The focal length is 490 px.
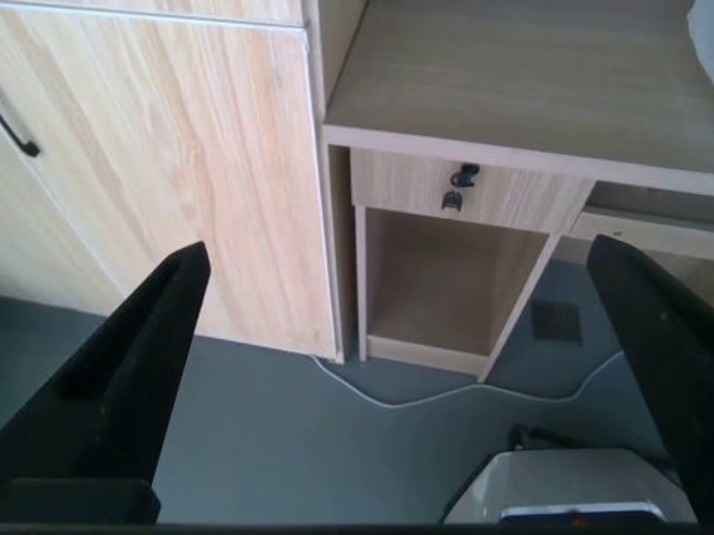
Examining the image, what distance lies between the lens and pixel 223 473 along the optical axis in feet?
3.293

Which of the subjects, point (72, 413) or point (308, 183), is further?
point (308, 183)

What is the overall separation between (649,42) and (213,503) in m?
1.084

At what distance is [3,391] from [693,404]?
1.376 metres

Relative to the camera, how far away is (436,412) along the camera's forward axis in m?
1.081

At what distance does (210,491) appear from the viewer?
984mm

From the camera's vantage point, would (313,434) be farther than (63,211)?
Yes

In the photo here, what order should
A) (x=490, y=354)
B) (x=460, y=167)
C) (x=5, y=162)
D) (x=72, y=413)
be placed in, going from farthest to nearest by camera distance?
(x=490, y=354) > (x=5, y=162) > (x=460, y=167) > (x=72, y=413)

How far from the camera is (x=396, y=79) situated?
613mm

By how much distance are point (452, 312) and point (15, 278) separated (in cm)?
96.6

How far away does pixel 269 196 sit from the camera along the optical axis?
0.676 metres

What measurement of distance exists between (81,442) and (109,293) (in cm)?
105.9

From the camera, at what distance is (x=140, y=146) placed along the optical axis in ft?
2.098

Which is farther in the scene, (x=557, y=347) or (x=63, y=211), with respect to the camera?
(x=557, y=347)

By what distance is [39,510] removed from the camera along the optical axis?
64 mm

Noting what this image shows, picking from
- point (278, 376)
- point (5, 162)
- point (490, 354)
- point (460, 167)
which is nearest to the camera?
point (460, 167)

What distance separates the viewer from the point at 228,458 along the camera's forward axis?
1.022 metres

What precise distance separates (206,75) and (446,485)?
87.5 cm

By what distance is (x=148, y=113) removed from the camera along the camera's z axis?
0.593 metres

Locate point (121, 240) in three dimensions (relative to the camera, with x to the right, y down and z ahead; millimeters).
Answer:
(-405, -47, 831)

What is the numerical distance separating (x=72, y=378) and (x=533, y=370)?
116.7 centimetres

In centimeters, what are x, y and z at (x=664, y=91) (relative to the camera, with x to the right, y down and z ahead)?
(37.7, -21.6, 60.4)

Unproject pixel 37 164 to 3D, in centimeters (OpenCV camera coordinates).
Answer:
(-47.0, -15.2, 71.0)
